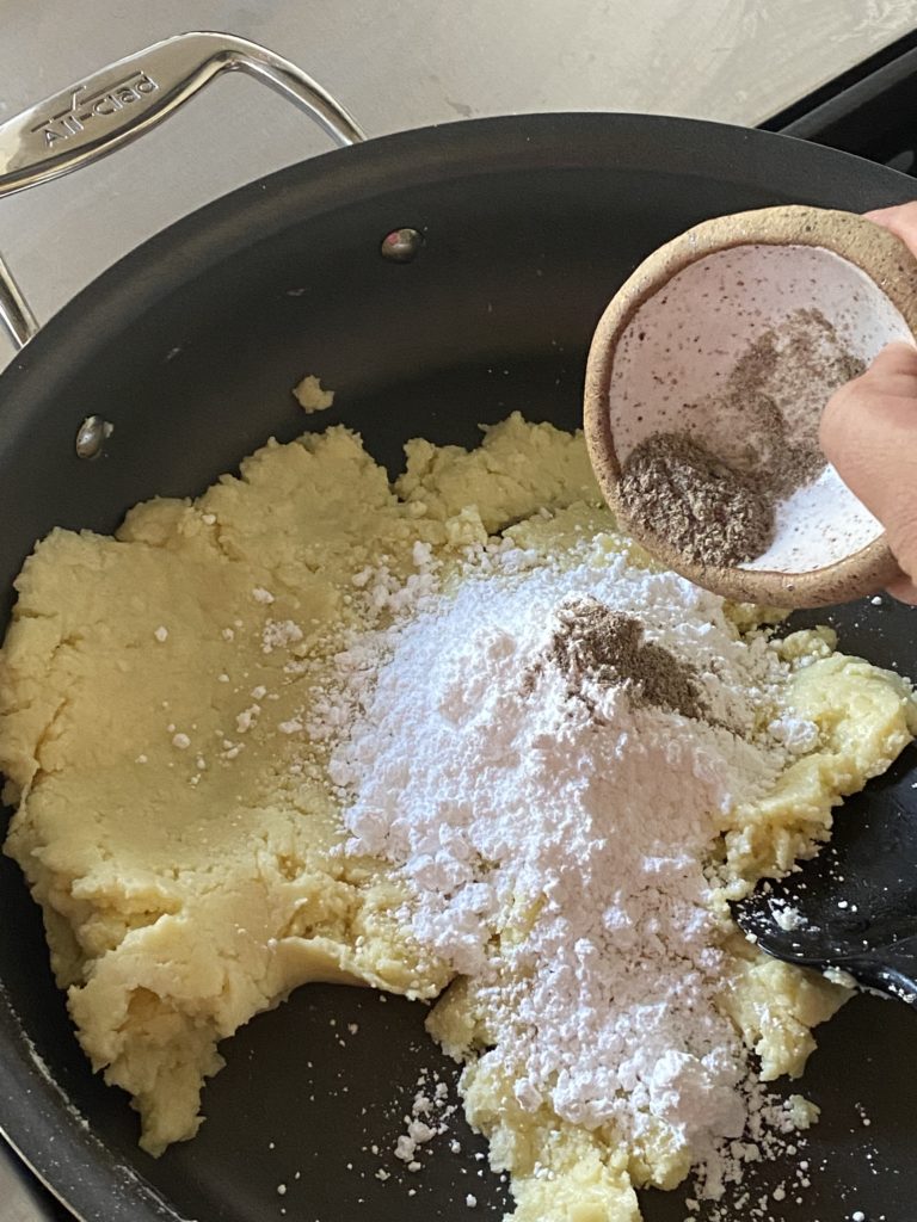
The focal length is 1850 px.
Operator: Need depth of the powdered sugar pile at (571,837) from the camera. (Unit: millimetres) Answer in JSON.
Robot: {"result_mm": 430}
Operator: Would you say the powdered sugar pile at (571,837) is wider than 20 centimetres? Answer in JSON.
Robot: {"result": false}
